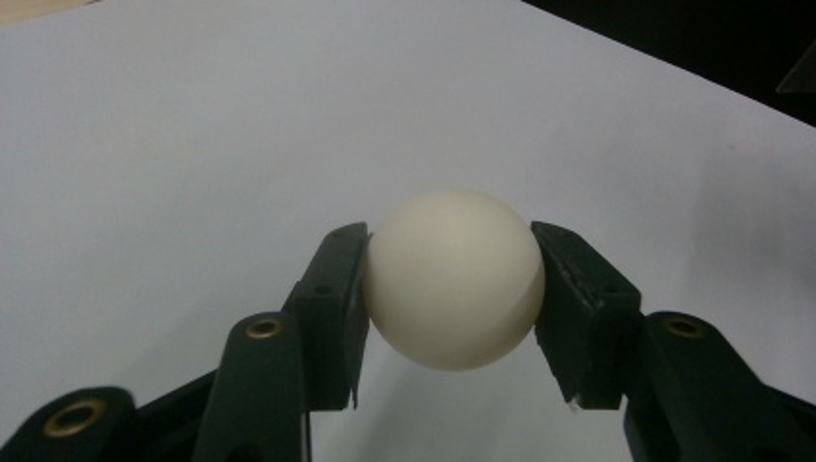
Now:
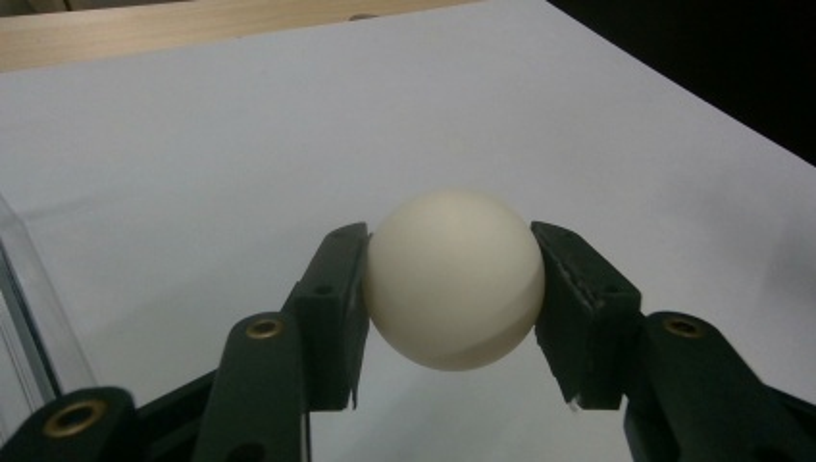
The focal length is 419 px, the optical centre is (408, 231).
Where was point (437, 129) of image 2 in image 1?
[174, 164]
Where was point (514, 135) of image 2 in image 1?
[307, 141]
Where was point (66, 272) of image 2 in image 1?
out of view
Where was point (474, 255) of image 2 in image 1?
moved
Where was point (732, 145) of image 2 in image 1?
[620, 78]
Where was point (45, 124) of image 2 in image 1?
out of view
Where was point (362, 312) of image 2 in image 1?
on the gripper
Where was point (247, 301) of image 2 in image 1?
out of view
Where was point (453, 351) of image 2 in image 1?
on the gripper
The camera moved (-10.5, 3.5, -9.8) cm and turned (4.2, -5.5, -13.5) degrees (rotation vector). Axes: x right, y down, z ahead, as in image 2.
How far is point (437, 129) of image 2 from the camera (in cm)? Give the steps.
Match in image 1: (174, 164)
Lens distortion: small
Without the rotation = (174, 164) rotated by (-4.2, 5.5, 13.5) degrees = (243, 152)
Shift in x = 243 − 437 = -194 px
Pixels from centre = 243 − 408 = -165 px
Depth = (focal length × move right − pixels from centre × move ahead) ÷ shift = (419 × (-10.5) − (-165) × (-9.8)) ÷ (-194) = (-4399.5 − 1617) ÷ (-194) = -6016.5 ÷ (-194) = 31.0 cm
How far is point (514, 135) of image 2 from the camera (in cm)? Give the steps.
Match in image 1: (307, 141)
Lens distortion: small
Without the rotation = (307, 141) rotated by (-4.2, 5.5, 13.5) degrees = (369, 158)
Shift in x = 369 − 514 = -145 px
Pixels from centre = 369 − 408 = -39 px
Depth = (focal length × move right − pixels from centre × move ahead) ÷ shift = (419 × (-10.5) − (-39) × (-9.8)) ÷ (-145) = (-4399.5 − 382.2) ÷ (-145) = -4781.7 ÷ (-145) = 33.0 cm
